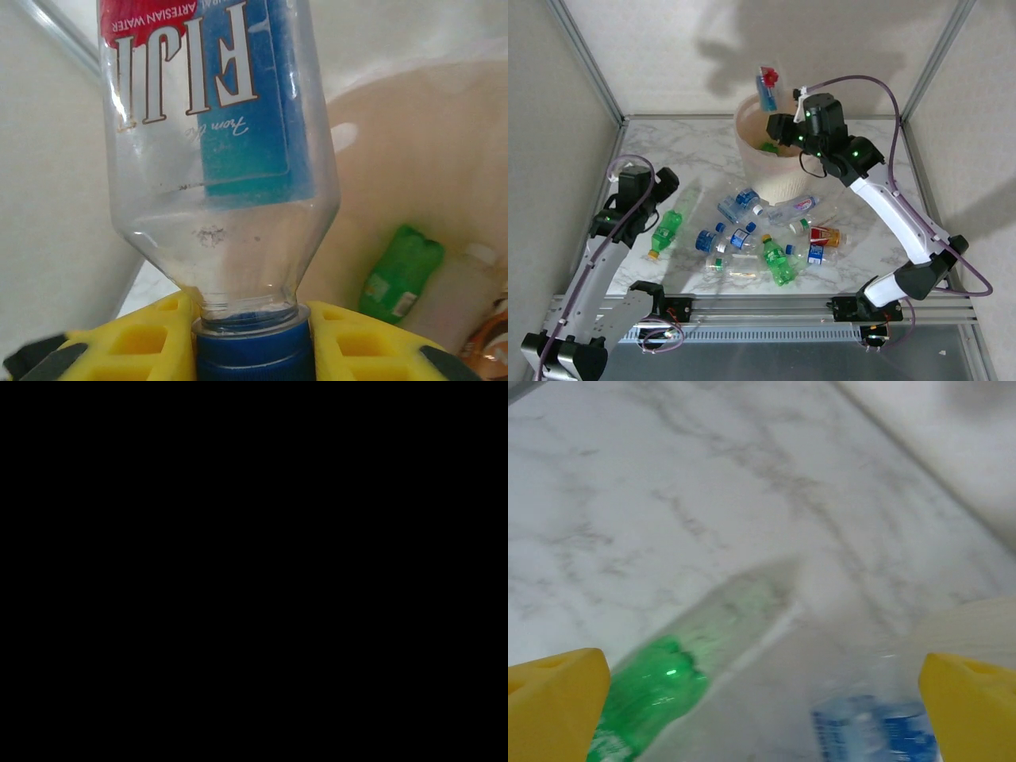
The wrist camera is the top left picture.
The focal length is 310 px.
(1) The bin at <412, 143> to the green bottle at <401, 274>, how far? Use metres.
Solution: Approximately 0.166 m.
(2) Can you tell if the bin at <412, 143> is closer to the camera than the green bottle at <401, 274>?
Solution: yes
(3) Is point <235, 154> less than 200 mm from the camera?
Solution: yes
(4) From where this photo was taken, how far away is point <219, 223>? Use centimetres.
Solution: Approximately 6.7 cm.
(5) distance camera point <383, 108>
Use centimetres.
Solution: Around 26.1 cm.
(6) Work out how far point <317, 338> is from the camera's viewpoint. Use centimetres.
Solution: 6.8 cm.
